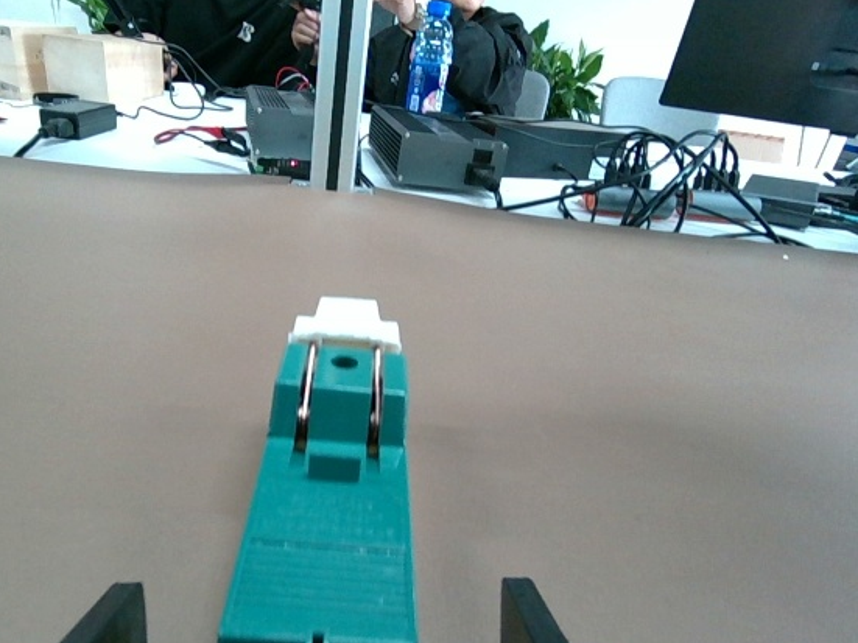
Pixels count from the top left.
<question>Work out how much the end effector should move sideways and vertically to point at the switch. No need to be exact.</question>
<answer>Right by 1 mm; up by 25 mm.</answer>
